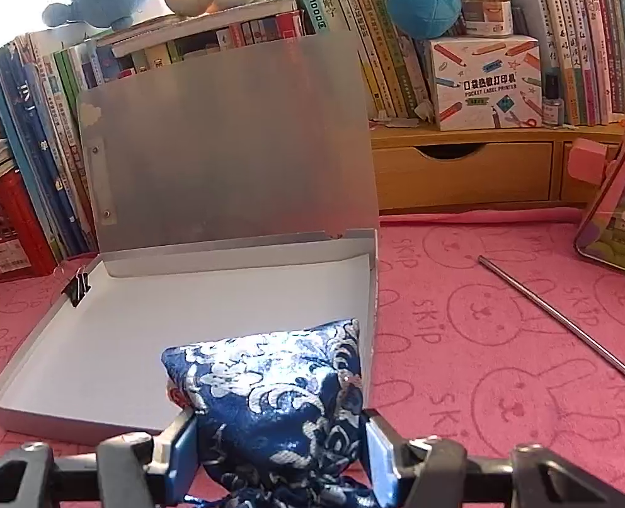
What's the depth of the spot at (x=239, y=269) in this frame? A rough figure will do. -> around 0.45 meters
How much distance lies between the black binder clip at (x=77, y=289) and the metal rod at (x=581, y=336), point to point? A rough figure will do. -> around 0.46 meters
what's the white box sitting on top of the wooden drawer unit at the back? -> It's a box labeled as a pocket label printer, with colorful drawings on it.
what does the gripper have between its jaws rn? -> It's holding a blue and silver patterned brocade pouch.
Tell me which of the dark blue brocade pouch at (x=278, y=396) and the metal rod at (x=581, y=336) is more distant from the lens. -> the metal rod
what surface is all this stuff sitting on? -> a pink cloth with bunny outlines and the word "skip"
